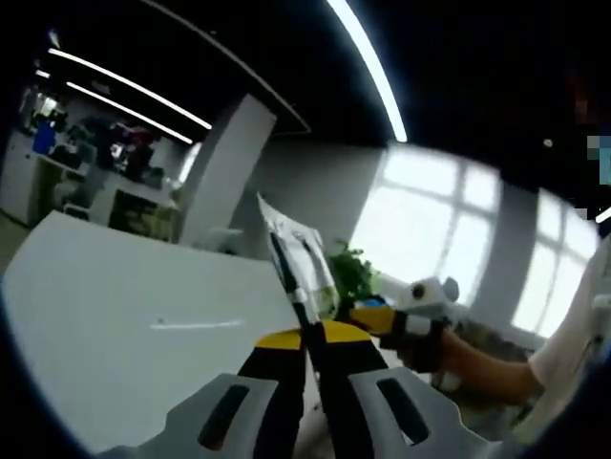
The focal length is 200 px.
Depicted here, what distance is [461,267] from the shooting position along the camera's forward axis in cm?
185.6

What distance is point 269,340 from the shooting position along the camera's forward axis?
0.285 ft

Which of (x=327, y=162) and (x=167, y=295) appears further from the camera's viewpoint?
(x=327, y=162)

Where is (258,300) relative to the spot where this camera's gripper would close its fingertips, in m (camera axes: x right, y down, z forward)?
(-0.197, 0.225, 0.607)

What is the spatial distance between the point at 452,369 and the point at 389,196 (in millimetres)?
2528

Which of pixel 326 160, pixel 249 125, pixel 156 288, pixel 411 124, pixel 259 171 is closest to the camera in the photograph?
pixel 156 288

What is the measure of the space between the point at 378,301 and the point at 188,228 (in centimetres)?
250.8

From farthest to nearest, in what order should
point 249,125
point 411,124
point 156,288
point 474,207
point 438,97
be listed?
point 249,125 > point 411,124 > point 474,207 > point 438,97 > point 156,288

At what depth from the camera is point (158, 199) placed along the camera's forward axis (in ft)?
6.397

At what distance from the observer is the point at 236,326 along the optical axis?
1.613 feet

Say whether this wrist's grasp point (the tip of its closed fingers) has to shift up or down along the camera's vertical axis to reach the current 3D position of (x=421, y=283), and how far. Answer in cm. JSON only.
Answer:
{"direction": "down", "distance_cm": 2.9}

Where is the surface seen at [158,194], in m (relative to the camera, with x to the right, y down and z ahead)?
(-2.114, -0.479, 2.236)

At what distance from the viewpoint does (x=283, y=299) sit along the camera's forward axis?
0.854 m

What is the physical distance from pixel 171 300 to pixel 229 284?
0.322m

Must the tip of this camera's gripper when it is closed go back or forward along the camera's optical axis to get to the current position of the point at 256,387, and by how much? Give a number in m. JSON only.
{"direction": "back", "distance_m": 0.075}

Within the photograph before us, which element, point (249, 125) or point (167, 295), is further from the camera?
point (249, 125)

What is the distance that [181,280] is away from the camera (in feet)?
1.904

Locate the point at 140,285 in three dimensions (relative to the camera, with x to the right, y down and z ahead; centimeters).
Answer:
(-48.0, 16.0, 40.9)

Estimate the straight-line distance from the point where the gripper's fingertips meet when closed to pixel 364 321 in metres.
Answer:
0.082

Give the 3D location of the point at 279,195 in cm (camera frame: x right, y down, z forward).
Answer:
(-51.0, -55.0, 330.0)

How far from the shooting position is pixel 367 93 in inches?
83.03

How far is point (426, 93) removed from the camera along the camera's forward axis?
1.635 metres

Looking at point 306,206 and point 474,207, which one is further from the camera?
point 306,206

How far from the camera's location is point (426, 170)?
229.6 cm

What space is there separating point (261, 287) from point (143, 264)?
1.738 feet

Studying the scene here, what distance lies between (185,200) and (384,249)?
9.040ft

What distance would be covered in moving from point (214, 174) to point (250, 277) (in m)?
2.136
